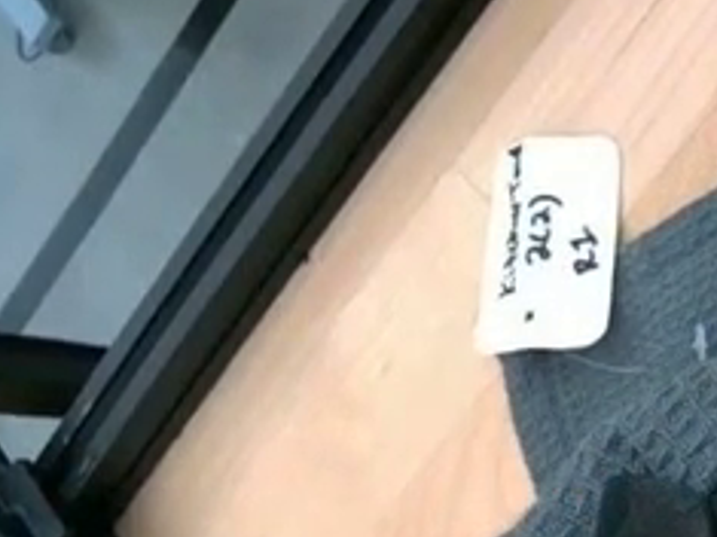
(1) Find the distance between the white tag at (547, 248) and pixel (230, 263). Tell me briefly.
Solution: I get 0.085 m.
(2) Estimate how far pixel (526, 306) lies from pixel (498, 93) in the physical scene. Tell me briefly.
Solution: 0.054 m
(3) When you look at this picture and think about how far things are from the camera, which would you say is nearer, pixel (1, 65) or the white tag at (547, 248)? Tell me briefly.
Solution: That's the white tag at (547, 248).
(4) What depth does the camera see pixel (230, 263) at? Tell me briefly.
Solution: The camera is 0.265 m from pixel (230, 263).
(5) In this picture, how far from the camera is pixel (236, 260)? Tell me briefly.
Solution: It's about 0.264 m away.
(6) What depth does the camera see pixel (498, 93) at? Tell me briefly.
Solution: Approximately 0.242 m.
